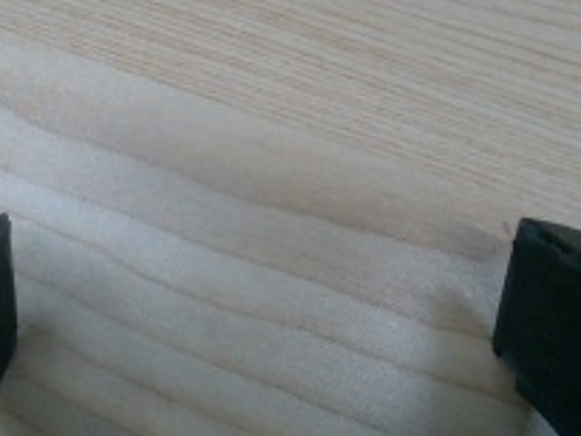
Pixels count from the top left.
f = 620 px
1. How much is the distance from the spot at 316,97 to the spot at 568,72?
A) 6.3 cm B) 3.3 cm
A
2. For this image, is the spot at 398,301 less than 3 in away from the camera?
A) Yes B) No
B
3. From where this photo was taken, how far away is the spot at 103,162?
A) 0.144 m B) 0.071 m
A
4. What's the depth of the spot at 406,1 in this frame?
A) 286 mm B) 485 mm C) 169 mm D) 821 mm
C
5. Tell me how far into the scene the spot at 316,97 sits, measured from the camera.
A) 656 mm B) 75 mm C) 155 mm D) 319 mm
C
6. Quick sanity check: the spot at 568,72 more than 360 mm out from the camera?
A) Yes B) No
B
